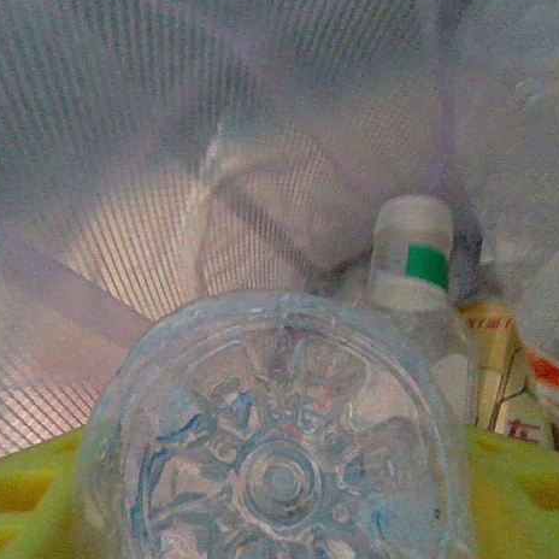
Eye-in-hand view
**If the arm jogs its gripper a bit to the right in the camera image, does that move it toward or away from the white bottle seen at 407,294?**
toward

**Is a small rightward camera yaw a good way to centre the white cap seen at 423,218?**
yes

